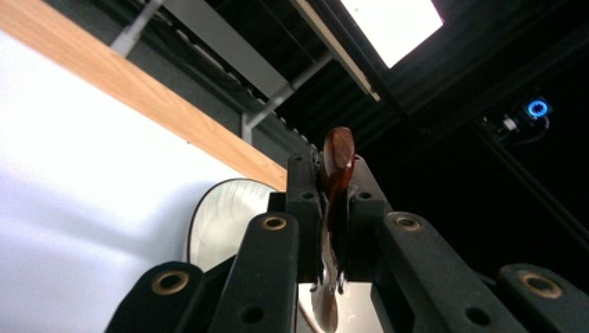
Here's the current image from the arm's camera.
1. Is the spoon at pixel x=335, y=201 more in the foreground than point x=349, y=36?
Yes
2. How far does point x=209, y=106 lie from the point of view of this shot?
5.5 ft
3. Let me know the depth of point x=520, y=74.
3.8 ft
4. Estimate how far from the lens point x=391, y=149 is.
4.7 ft
5. what's the real distance point x=391, y=149 to the spoon at pixel x=335, y=201
4.6 ft
